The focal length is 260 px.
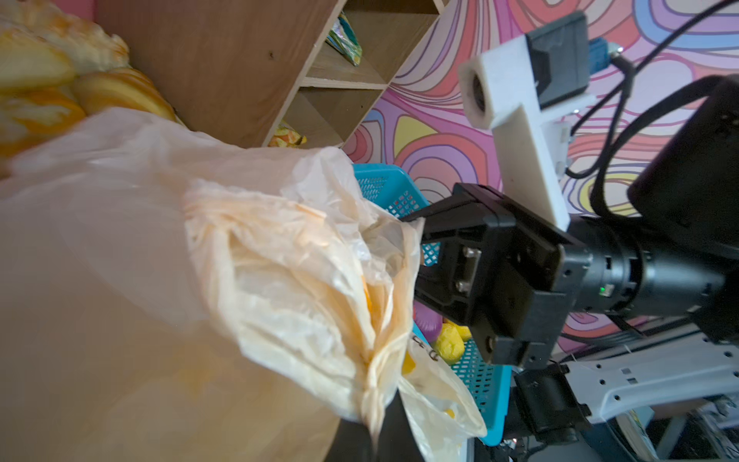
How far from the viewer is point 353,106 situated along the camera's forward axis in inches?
22.65

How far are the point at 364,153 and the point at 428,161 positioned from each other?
0.169m

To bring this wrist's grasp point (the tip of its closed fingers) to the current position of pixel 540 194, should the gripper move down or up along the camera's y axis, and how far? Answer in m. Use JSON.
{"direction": "up", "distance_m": 0.066}

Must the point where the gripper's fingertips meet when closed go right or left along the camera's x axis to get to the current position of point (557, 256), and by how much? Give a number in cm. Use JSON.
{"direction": "right", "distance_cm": 8.1}

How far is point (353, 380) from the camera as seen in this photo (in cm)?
7.5

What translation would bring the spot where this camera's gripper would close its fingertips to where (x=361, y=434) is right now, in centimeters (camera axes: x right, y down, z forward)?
(-0.2, -0.5, -3.3)

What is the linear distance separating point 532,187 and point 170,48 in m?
0.410

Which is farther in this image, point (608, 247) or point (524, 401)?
point (524, 401)

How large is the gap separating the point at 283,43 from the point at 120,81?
17.6cm

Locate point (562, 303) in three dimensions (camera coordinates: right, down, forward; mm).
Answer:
(86, 32, 116)

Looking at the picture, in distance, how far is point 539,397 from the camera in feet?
1.168

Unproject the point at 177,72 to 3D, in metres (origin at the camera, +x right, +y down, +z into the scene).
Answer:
(-0.240, -0.178, 0.318)

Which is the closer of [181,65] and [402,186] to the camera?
[181,65]

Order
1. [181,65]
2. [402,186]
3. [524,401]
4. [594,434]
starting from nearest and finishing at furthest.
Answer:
[181,65] < [524,401] < [402,186] < [594,434]

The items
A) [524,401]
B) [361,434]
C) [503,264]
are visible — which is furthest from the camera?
[524,401]

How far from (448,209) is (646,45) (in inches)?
22.42

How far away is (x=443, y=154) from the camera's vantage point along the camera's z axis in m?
0.611

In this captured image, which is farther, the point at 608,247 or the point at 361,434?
the point at 608,247

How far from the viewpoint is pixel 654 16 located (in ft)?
1.364

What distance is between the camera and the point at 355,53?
16.76 inches

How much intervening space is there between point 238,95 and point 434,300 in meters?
0.304

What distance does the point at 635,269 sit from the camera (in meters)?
0.143

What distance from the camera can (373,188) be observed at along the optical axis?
1.568ft

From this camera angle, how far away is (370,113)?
0.642m

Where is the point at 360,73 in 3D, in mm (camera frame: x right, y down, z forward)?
(-19, -247, 443)

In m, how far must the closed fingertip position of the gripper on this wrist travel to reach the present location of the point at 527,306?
0.079

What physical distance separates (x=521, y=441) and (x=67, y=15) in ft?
2.606
